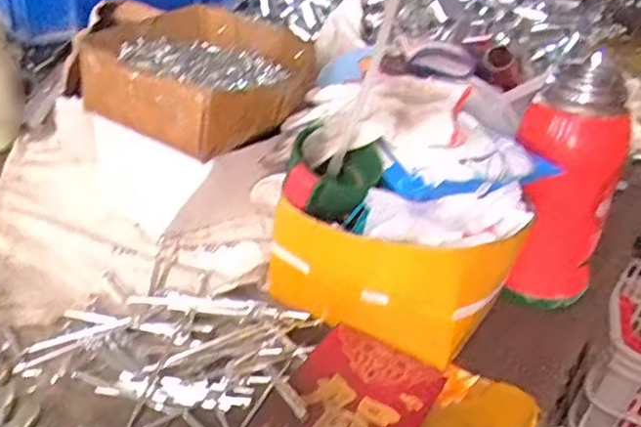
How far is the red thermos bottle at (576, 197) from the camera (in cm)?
48.4
